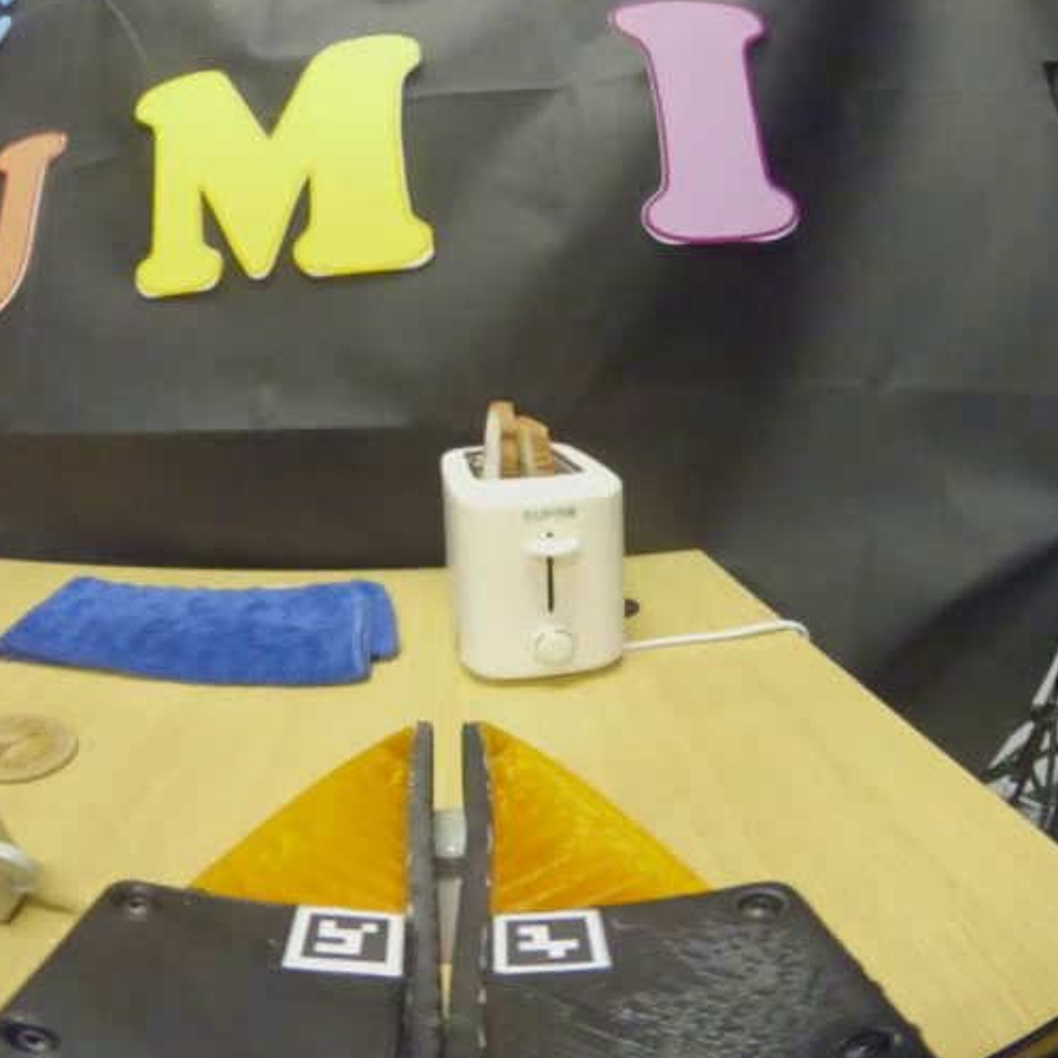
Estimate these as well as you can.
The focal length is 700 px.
If the robot picked up the blue towel at pixel [156, 632], it would carry it to the white toaster by moving it to the right in the frame.
The vertical direction in the picture that takes the white toaster to the round coaster at pixel [22, 744] is down.
Since the white toaster won't move, the round coaster at pixel [22, 744] must go to the right in the image to meet it.
the depth move for the round coaster at pixel [22, 744] to reach the blue towel at pixel [156, 632], relative to the camera, is farther
